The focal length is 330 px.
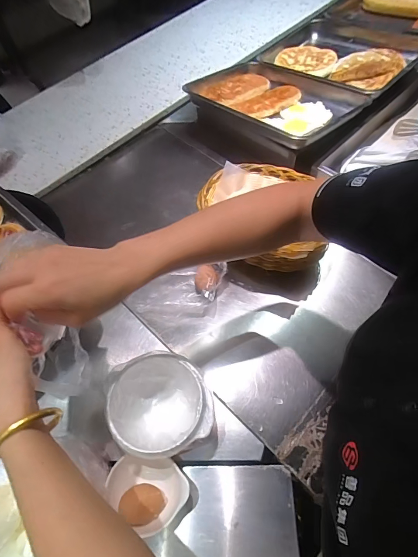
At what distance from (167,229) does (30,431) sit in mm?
227

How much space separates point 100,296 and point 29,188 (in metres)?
0.568

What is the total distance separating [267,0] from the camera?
1.126 metres

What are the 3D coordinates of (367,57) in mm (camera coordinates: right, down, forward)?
(376, -516, 832)

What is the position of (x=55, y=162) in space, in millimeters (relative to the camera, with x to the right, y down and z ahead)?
(-346, -254, 774)

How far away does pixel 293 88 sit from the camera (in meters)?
0.817

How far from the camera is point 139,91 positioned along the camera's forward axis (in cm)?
89.6

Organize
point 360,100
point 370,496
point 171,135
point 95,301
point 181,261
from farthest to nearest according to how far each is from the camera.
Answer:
point 171,135
point 360,100
point 181,261
point 95,301
point 370,496

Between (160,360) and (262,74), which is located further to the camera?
(262,74)

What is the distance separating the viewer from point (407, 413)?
0.213 meters

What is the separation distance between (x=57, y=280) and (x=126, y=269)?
0.211 feet

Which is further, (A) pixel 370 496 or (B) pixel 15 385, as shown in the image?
(B) pixel 15 385

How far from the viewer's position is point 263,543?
1.321 ft

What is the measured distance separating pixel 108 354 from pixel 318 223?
399 mm

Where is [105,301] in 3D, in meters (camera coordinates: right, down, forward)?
(-0.102, 0.025, 0.324)

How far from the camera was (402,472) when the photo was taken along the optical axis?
19.9 centimetres

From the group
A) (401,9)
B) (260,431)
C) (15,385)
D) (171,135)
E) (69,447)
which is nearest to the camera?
(15,385)

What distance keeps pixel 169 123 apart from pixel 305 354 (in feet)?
2.163

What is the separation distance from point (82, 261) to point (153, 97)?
725mm

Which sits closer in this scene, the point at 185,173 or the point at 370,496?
the point at 370,496

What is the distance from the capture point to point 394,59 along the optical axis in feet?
2.782

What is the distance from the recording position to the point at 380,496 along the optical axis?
0.669 ft

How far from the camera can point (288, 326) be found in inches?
22.39
